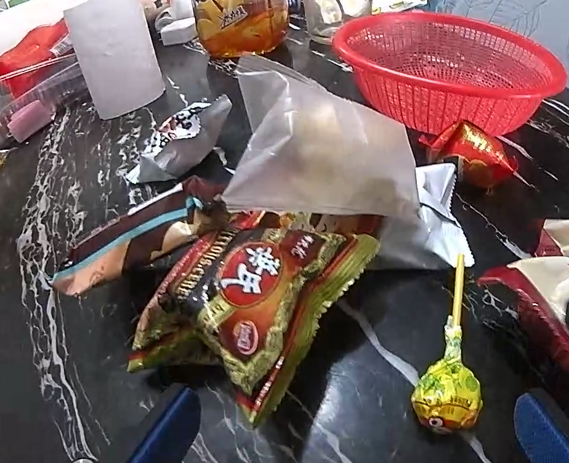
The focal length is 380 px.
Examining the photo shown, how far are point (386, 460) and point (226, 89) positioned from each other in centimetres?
32.5

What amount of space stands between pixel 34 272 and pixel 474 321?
269 mm

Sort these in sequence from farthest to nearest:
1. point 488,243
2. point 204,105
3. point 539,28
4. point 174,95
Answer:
point 539,28, point 174,95, point 204,105, point 488,243

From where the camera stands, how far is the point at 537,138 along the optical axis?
242 millimetres

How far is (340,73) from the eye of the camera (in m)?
0.34

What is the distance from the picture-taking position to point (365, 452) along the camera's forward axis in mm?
124

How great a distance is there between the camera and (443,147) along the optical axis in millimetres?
202

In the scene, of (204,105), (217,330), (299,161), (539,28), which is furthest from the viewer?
(539,28)

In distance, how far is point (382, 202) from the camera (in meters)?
0.15

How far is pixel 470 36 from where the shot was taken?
29.0cm

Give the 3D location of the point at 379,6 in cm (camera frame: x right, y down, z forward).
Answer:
(11.0, -30.7, 43.5)

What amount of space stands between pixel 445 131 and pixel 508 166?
0.135ft

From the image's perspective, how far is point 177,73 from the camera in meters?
0.40

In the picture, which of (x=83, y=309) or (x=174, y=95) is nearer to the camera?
(x=83, y=309)

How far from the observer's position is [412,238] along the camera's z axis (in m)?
0.17

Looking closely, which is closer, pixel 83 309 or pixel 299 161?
pixel 299 161

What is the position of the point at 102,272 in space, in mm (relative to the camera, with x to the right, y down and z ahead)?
(-79, 15, 148)

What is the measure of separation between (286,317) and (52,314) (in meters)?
0.16

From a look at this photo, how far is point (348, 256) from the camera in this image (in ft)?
0.46

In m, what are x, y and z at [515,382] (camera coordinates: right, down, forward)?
(0.097, 0.063, 0.129)

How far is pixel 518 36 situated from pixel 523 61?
2.8 centimetres

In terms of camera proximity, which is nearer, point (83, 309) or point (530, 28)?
point (83, 309)

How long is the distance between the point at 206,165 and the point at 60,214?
0.12 m
